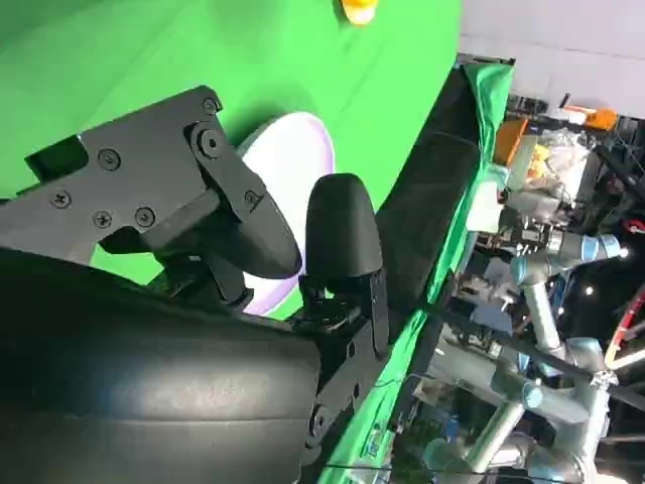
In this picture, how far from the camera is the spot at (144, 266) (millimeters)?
That's 273 mm.
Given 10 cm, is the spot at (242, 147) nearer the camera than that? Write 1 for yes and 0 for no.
0
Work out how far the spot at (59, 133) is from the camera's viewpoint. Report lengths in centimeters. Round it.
Somewhere near 19 cm.
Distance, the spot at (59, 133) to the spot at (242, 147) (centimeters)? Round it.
About 12 cm, straight-line.
